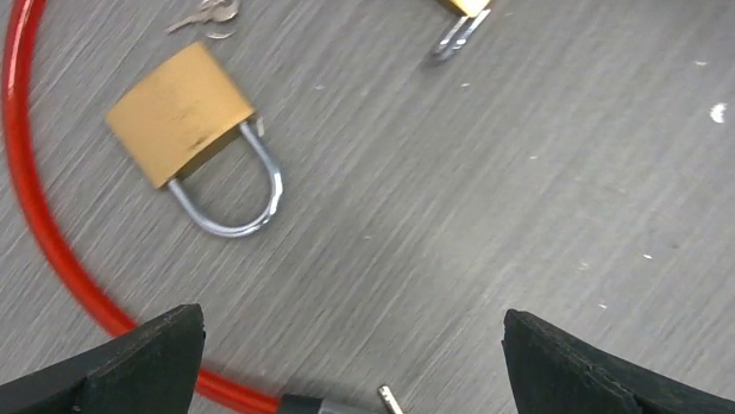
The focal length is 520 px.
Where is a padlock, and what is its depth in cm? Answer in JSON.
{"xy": [184, 112], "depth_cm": 26.6}
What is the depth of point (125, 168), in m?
0.286
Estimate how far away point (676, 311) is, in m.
0.265
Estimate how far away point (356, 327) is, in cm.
27.6
